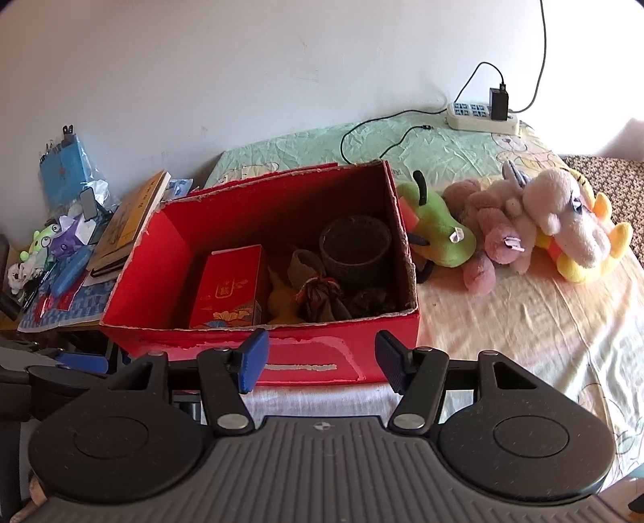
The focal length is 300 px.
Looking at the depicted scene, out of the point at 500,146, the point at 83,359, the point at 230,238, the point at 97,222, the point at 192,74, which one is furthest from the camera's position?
the point at 97,222

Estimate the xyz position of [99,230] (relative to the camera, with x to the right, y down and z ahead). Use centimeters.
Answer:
(-62.6, -8.4, 66.7)

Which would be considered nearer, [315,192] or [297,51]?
[315,192]

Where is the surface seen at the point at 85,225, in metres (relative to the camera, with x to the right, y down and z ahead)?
(-0.668, -0.097, 0.647)

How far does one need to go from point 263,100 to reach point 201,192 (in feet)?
1.351

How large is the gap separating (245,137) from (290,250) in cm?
44.5

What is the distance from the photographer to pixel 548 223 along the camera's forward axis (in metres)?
0.236

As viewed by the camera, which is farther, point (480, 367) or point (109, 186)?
point (109, 186)

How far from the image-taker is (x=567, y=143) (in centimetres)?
64.7

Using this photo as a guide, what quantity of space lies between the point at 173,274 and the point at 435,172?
446mm

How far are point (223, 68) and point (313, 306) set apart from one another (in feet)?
1.956

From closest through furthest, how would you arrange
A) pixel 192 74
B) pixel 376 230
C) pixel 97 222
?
1. pixel 376 230
2. pixel 192 74
3. pixel 97 222

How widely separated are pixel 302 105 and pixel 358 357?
61.3 cm

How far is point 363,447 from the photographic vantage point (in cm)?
4.9

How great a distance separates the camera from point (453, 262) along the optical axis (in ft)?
0.993

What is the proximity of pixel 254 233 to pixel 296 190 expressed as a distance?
0.089 m

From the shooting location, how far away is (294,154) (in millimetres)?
617

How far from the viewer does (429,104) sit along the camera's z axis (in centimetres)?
63.5

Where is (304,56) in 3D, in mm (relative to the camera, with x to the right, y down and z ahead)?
(-42, -452, 555)

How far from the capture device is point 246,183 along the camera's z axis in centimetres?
32.9

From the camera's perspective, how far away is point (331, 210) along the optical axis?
1.168ft

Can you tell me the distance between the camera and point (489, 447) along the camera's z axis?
44mm

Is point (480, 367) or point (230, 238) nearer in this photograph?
point (480, 367)
